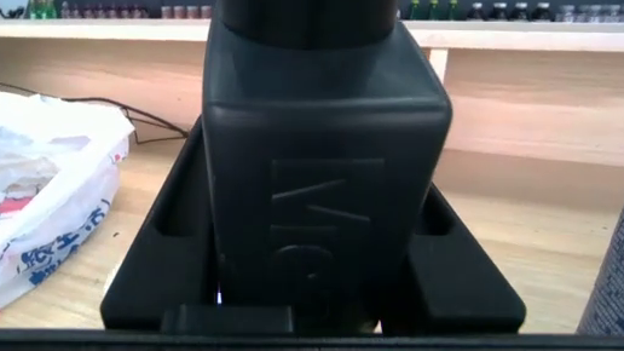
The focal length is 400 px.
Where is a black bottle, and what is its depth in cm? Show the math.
Location: (328, 103)
Endpoints: (203, 124), (449, 124)
Apparent span = 449 - 203 = 246 px
True span ≈ 3.5 cm
Depth = focal length × true span / apparent span = 400 × 3.5 / 246 = 5.7 cm
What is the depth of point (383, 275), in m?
0.074
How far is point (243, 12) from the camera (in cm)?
6.3
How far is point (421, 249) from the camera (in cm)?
7.7
